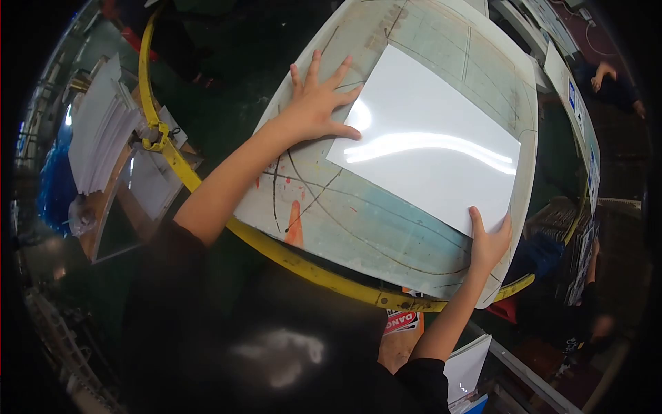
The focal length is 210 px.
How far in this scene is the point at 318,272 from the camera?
0.461 m

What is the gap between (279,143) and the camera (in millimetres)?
239

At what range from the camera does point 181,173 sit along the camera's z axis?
16.31 inches

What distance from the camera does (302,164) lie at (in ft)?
0.996

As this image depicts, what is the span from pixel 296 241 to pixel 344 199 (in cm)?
9.5

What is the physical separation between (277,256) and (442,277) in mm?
352

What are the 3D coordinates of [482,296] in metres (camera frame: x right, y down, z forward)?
(0.327, 0.191, 0.356)

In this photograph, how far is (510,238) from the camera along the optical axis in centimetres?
28.3

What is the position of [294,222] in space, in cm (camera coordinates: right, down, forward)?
(-6.0, 1.7, 30.8)

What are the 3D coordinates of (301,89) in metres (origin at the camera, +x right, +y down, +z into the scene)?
(-0.049, -0.176, 0.270)

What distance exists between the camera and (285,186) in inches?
11.95

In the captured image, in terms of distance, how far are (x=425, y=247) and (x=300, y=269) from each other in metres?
0.272

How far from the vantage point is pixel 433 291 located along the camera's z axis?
1.162ft

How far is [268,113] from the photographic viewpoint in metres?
0.292

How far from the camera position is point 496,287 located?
359mm
